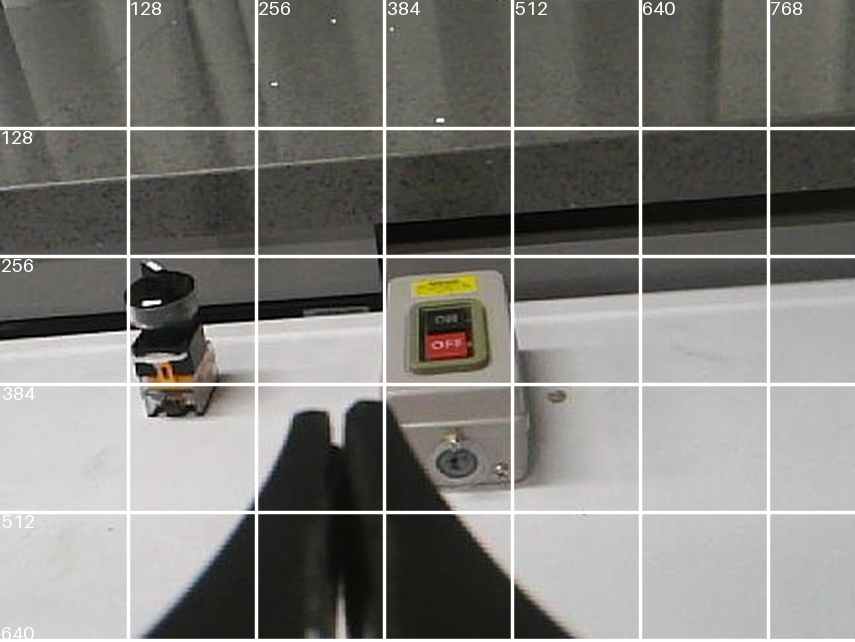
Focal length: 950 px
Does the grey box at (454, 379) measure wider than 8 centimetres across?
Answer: no
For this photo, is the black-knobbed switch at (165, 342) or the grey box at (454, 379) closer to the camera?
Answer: the grey box
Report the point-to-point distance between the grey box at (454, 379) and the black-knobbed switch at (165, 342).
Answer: 14.6 centimetres
